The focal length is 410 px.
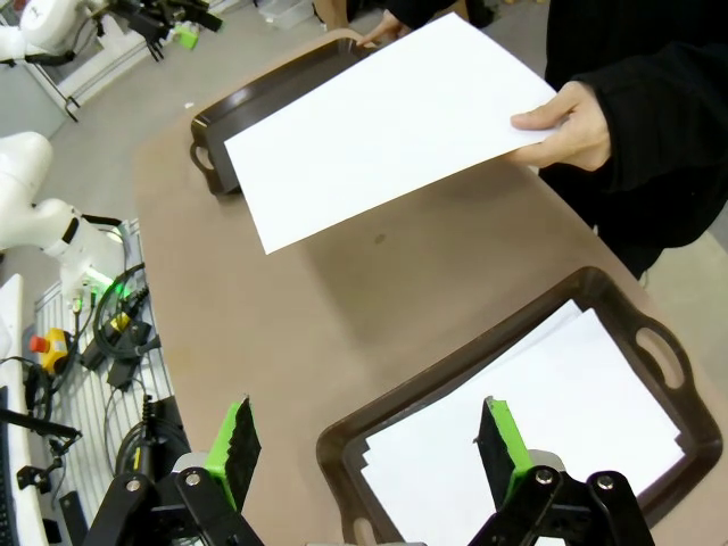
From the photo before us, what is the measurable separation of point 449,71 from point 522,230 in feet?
0.74

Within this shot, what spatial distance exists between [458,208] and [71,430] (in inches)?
30.37

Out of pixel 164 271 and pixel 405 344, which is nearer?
pixel 405 344

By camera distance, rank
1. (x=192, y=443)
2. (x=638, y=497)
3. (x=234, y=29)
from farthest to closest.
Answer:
(x=234, y=29), (x=192, y=443), (x=638, y=497)

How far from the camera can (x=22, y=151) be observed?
1.817ft

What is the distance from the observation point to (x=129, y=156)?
2.50 meters

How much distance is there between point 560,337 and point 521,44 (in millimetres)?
2256

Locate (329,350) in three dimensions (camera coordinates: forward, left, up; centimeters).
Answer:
(49.7, 4.6, -8.1)

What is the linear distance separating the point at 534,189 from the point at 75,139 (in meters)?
4.03

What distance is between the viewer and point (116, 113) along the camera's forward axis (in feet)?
9.63

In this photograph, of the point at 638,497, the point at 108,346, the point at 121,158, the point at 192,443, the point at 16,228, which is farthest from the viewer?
the point at 121,158

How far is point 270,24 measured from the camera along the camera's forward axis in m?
2.87

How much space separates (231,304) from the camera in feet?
1.85

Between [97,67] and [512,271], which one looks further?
[97,67]

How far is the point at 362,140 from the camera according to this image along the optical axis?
401mm

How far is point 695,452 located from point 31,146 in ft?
3.73

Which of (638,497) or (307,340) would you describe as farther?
(307,340)

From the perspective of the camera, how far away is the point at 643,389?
377 mm

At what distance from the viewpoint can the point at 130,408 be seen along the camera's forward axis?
0.68m

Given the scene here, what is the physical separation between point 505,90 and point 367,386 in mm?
354

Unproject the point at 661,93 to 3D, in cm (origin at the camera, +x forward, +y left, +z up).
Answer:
(27.7, -26.9, 17.4)

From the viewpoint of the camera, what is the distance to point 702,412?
33.1 cm

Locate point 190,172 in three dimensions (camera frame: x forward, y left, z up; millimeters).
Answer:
(729, 342, 218)
